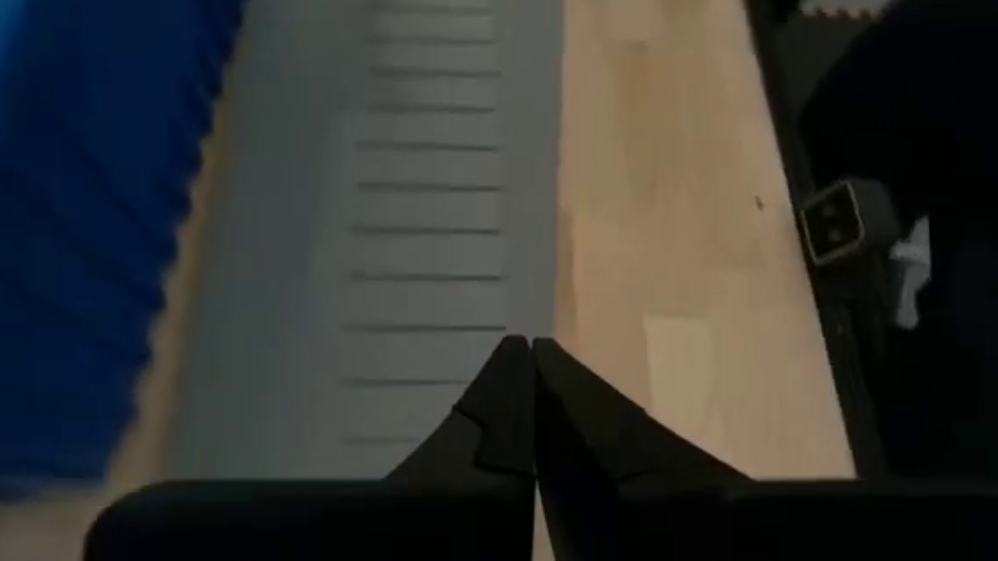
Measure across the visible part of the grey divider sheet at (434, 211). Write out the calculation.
Real span ≈ 21.8 cm
Opposite edges: (215, 204), (553, 215)
Apparent span = √((553 - 215)² + (215 - 204)²) = 338 px
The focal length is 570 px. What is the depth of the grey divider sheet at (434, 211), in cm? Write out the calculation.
Depth = focal length · real span / apparent span = 570 · 21.8 / 338 = 36.8 cm
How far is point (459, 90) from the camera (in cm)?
41.3
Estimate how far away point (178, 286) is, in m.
0.337
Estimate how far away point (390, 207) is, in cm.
37.0
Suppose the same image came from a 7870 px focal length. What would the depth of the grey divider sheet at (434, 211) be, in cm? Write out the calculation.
Depth = focal length · real span / apparent span = 7870 · 21.8 / 338 = 507.6 cm
